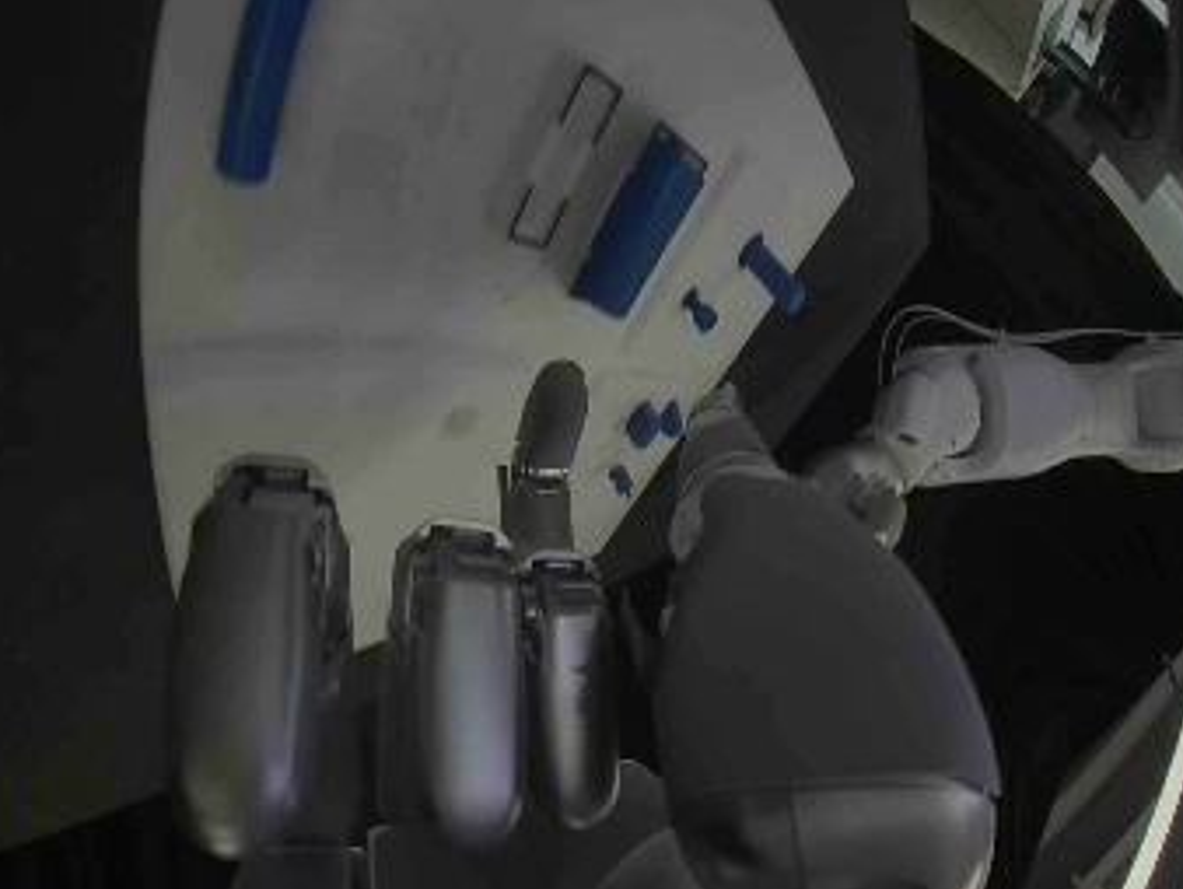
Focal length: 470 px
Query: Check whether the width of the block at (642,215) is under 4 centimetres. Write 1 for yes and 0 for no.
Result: 1
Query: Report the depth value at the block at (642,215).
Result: About 171 millimetres.
